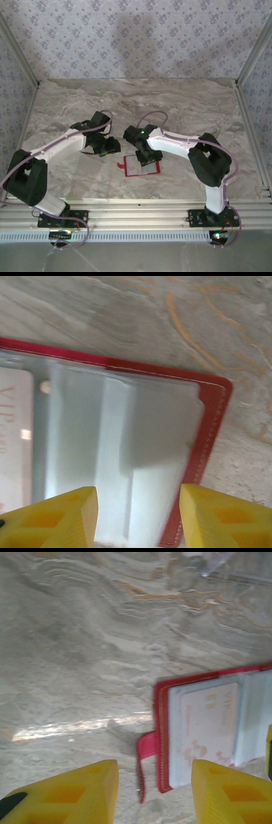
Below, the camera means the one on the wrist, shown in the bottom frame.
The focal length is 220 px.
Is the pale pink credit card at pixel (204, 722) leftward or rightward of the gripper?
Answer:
right
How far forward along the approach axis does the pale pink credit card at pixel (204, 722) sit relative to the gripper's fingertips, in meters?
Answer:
0.087
